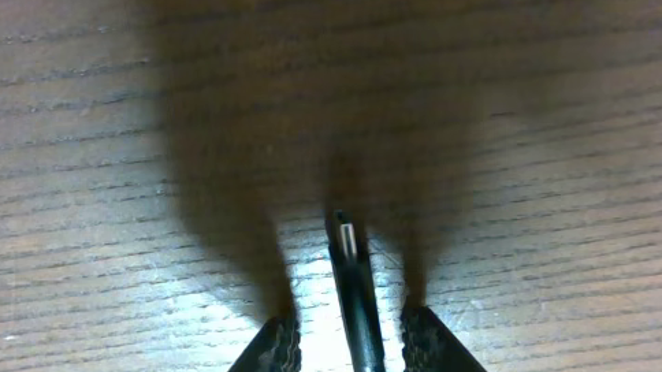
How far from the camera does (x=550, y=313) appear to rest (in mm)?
95

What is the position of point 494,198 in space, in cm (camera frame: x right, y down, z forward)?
(3.1, 0.2, 8.3)

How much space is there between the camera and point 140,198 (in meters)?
0.08

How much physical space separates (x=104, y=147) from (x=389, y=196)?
51 millimetres

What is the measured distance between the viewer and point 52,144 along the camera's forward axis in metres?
0.08

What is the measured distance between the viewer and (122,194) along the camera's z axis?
8.2 centimetres

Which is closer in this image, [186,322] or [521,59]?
[521,59]

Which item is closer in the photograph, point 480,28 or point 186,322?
point 480,28

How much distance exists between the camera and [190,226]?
3.33 inches

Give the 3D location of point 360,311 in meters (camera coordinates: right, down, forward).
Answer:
(0.006, 0.025, 0.088)

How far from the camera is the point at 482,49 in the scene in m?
0.07

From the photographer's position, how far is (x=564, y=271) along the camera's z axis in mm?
90

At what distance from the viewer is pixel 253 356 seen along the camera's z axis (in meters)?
0.08

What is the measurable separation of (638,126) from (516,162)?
0.072 ft

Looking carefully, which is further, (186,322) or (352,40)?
(186,322)

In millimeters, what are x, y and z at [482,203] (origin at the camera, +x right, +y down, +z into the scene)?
(29, 3, 83)

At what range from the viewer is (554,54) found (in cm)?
7.3

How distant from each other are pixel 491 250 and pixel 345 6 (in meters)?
0.05

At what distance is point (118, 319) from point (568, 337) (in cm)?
9.8

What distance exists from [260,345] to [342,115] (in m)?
0.04

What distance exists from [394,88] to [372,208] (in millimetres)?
23
